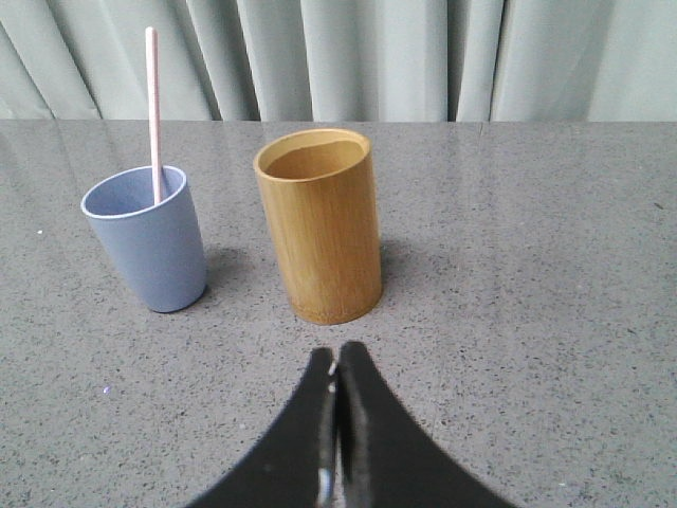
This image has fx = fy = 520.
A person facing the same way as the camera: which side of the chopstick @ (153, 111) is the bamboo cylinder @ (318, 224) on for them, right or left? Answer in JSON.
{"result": "right"}
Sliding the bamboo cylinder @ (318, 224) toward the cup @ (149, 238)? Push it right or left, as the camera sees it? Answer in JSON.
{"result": "left"}
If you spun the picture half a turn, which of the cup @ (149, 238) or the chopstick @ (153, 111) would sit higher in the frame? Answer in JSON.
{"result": "the cup"}
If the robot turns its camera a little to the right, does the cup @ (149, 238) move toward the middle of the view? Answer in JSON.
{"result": "no"}
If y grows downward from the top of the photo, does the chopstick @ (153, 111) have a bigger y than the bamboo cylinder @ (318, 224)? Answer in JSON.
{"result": "no"}
